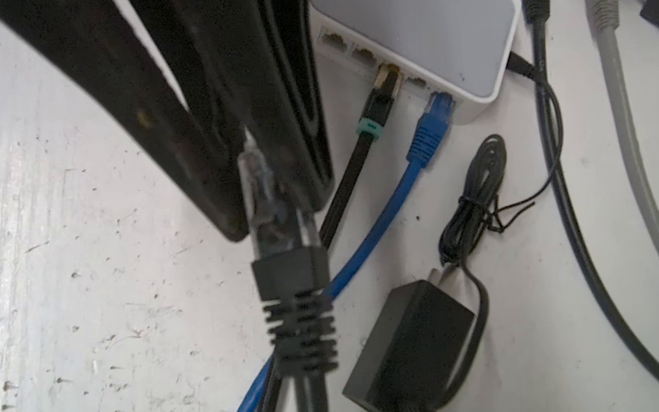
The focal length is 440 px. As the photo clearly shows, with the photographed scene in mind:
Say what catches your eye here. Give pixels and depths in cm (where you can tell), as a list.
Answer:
- grey cable (639, 166)
- black ribbed boot (297, 308): 7.9 cm
- black power adapter (412, 353): 15.8 cm

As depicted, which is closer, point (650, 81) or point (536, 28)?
point (536, 28)

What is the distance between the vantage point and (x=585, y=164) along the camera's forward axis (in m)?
0.25

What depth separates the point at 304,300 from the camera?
3.10 inches

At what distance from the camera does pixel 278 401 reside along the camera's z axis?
17.5cm

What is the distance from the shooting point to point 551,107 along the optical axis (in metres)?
0.25

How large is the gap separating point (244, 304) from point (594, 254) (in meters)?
0.18

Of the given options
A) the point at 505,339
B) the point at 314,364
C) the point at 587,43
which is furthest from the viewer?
the point at 587,43

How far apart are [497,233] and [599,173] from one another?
7.7 cm

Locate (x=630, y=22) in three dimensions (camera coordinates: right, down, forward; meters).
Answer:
(0.190, -0.108, 0.290)

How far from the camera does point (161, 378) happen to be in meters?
0.17

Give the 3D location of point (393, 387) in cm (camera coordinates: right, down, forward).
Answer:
(2.2, 6.0, 15.4)

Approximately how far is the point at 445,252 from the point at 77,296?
0.16 meters

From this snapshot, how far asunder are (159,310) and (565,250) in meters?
0.20

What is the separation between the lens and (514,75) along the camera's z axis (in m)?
0.26

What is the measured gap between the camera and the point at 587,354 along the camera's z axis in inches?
8.52

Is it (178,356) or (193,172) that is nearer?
(193,172)

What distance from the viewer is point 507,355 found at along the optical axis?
0.21 meters
